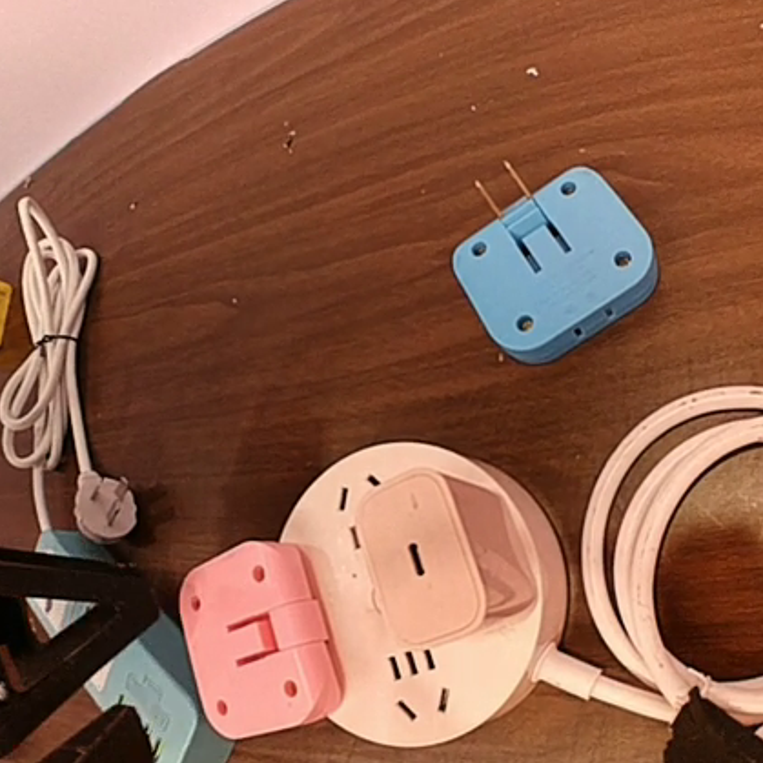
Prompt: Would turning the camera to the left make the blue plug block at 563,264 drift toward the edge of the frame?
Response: yes

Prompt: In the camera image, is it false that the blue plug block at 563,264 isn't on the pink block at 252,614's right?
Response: yes

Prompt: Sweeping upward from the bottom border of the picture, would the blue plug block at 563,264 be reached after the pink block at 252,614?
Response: yes

